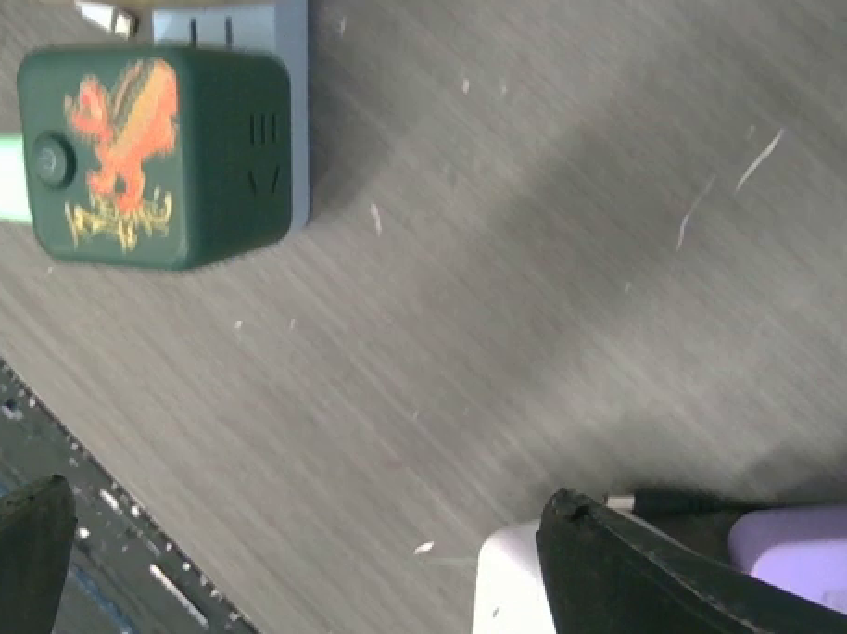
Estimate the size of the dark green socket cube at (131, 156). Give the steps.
Real size ≈ 7.3 cm
Opposite edges: (26, 156), (290, 156)
Apparent size = 290 - 26 = 264 px
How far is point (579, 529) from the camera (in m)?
0.123
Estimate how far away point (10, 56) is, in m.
0.313
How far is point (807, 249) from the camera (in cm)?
22.1
